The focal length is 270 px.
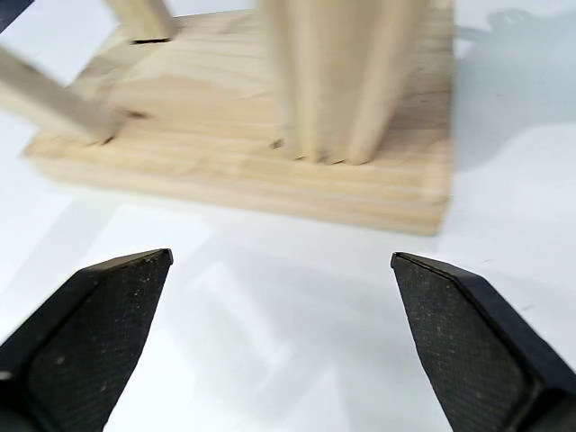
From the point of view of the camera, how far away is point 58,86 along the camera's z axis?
0.146 metres

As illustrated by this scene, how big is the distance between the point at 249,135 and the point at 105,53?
0.171 m

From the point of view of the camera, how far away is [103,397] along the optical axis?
65 mm

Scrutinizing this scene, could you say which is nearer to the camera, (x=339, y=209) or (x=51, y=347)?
(x=51, y=347)

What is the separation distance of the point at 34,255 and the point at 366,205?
204 millimetres

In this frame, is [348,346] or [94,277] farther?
[348,346]

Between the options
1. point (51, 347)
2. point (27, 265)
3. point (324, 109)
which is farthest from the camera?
point (27, 265)

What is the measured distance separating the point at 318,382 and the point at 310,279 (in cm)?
4.4

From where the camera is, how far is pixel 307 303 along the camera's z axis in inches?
4.98

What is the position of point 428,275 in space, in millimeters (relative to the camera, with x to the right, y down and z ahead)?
(40, 11, 77)

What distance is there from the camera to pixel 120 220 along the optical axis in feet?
0.563

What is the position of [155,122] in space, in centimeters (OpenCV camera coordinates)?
(-8.2, -7.0, 16.9)

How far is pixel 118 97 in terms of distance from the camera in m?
0.189

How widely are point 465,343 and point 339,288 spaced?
0.066 meters

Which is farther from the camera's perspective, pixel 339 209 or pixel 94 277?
pixel 339 209

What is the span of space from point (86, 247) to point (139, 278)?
0.116 metres

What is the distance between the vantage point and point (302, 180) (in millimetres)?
129

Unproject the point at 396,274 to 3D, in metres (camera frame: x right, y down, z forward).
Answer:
(0.038, 0.014, 0.095)

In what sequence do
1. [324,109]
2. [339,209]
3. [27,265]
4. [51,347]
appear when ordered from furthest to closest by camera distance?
[27,265], [339,209], [324,109], [51,347]

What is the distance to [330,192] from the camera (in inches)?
4.89

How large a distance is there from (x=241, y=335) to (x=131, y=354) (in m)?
0.057

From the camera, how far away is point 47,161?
17.8 centimetres

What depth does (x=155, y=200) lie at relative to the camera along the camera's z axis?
0.174 meters
